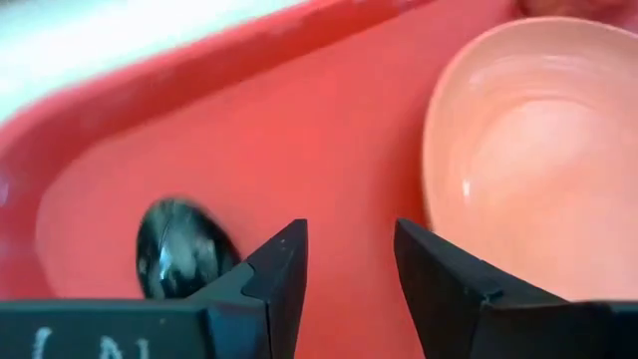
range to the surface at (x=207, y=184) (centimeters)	16.5
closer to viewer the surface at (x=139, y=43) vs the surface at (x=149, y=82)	surface at (x=149, y=82)
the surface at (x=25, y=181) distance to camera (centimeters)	15.0
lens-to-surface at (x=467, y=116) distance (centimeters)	19.3
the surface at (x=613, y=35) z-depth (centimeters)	19.3
